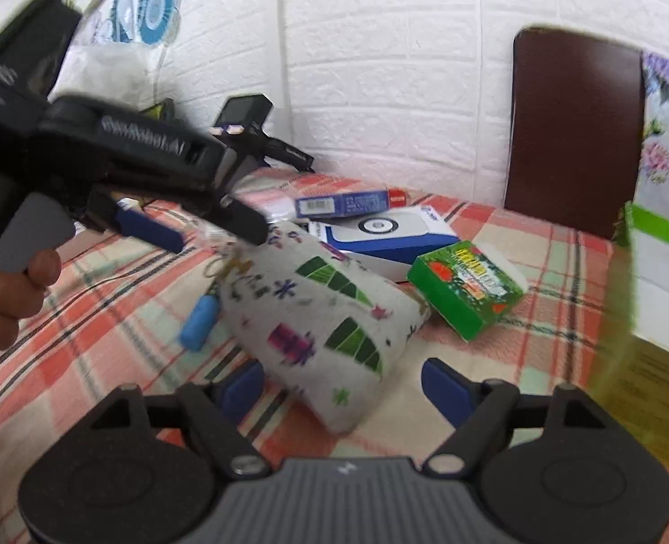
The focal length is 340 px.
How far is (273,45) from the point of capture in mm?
470

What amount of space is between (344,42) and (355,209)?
32.8 cm

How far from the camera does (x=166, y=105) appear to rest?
2.075ft

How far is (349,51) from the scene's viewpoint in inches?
16.44

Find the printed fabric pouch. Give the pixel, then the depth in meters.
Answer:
[325,315], 0.154 meters

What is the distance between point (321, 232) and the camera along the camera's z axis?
261mm

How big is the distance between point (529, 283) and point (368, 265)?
0.433ft

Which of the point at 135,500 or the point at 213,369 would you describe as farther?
the point at 213,369

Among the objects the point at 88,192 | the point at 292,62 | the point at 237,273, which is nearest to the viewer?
the point at 88,192

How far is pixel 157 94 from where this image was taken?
70.6cm

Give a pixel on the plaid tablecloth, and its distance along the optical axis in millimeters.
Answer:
[113,337], 213 millimeters

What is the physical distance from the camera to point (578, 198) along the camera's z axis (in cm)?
31.8

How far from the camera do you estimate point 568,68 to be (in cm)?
25.7

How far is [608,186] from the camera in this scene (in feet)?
0.93

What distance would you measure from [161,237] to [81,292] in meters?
0.16

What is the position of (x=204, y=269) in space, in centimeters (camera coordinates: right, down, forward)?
(-11.7, -0.3, 28.7)

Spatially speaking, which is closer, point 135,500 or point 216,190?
point 135,500

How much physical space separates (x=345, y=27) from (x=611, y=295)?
1.552 ft

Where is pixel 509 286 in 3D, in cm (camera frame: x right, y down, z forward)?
(11.0, 0.8, 19.1)
